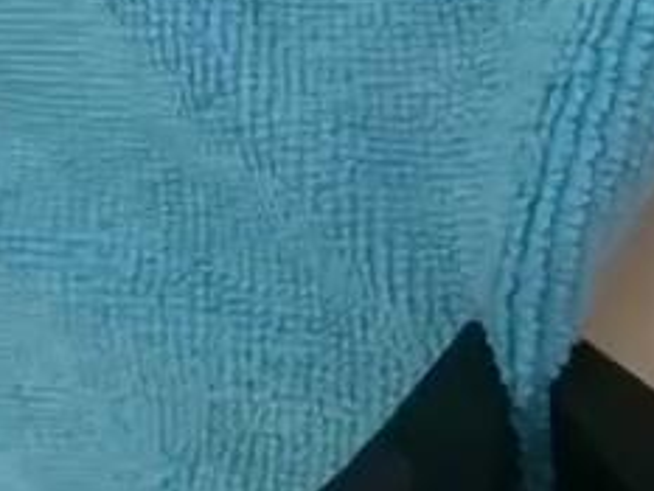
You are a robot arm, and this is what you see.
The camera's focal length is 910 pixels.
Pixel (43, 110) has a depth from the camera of 13.6 cm.
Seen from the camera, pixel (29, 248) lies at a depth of 14.0 cm.
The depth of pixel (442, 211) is 11.7 cm.
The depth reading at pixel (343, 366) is 12.7 cm.
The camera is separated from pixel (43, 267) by 14.0 cm.
